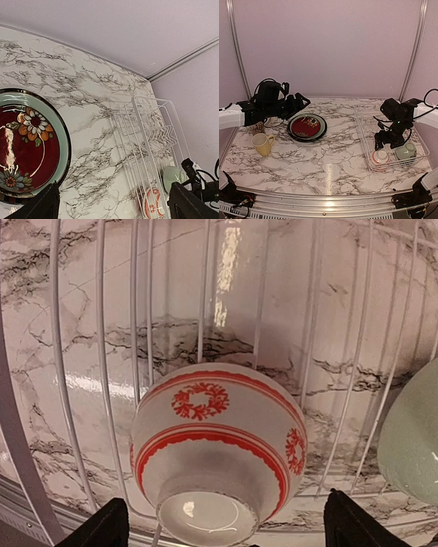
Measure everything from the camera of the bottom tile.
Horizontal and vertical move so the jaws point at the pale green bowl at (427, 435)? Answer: 123 mm right; 4 mm up
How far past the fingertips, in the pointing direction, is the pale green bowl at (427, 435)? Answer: 33 mm
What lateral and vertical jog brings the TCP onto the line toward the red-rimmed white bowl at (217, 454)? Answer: 3 mm left; 11 mm up
